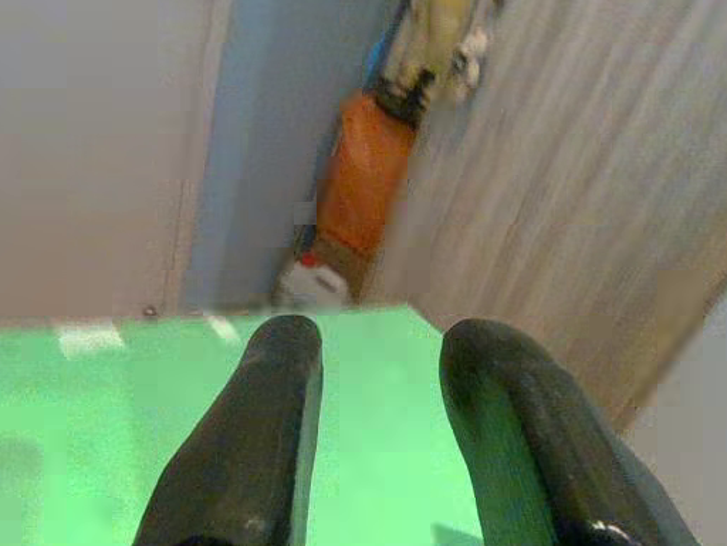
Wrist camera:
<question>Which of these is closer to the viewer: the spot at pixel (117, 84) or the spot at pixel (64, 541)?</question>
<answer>spot at pixel (64, 541)</answer>
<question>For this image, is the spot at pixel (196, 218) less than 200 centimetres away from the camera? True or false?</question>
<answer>true</answer>
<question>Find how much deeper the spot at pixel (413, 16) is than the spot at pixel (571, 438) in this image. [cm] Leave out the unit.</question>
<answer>103.0</answer>
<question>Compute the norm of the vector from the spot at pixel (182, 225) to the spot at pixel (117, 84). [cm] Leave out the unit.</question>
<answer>27.6</answer>
